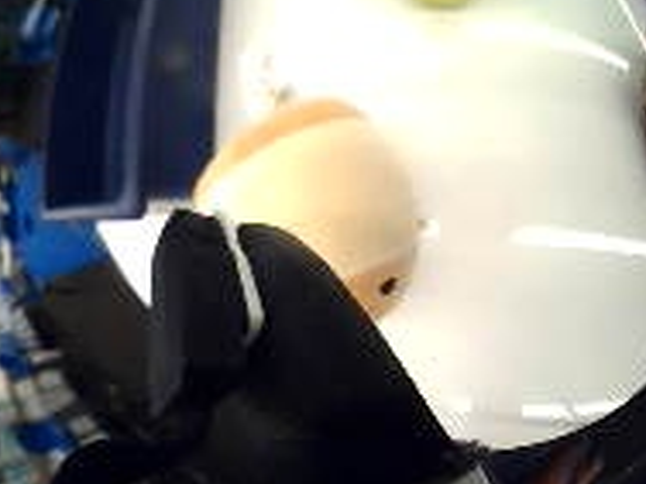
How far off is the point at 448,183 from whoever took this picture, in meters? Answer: 0.180 m
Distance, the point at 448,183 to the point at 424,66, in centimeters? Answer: 8.2 cm
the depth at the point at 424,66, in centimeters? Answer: 17.2 cm
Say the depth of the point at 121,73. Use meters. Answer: 0.253 m
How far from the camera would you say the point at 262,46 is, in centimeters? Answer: 19.7 cm
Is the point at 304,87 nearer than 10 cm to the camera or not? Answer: No
